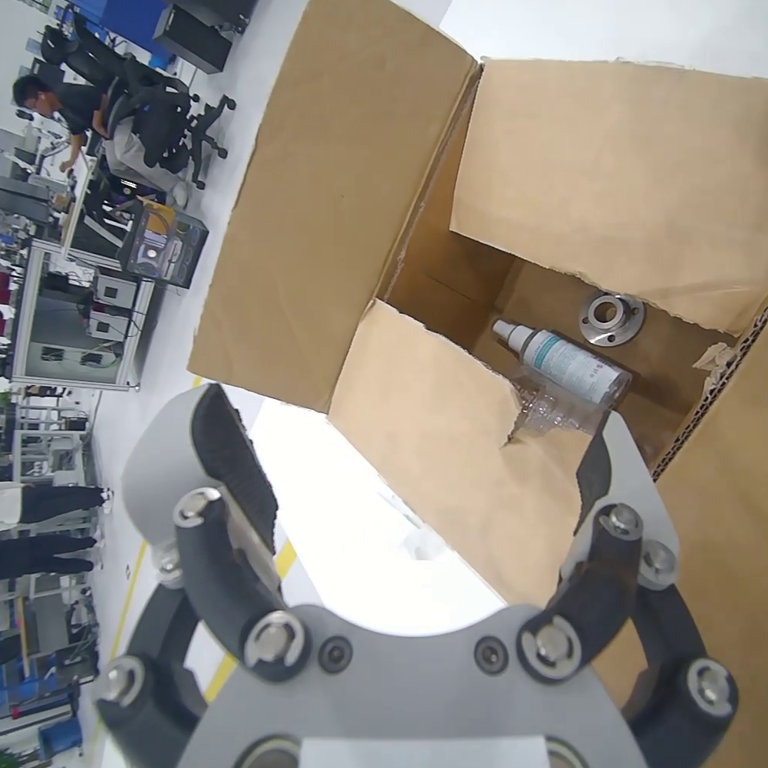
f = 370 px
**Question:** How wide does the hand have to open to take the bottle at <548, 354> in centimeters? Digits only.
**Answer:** 3.9

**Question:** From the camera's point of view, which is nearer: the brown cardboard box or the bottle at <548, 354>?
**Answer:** brown cardboard box

